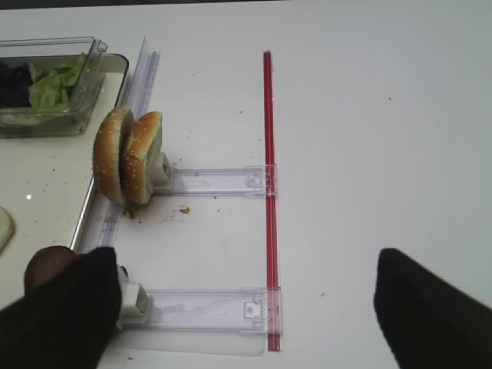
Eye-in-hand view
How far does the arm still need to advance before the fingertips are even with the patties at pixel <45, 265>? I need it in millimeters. 145
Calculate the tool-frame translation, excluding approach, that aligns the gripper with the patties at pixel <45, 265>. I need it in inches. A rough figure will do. left: 6 and down: 4
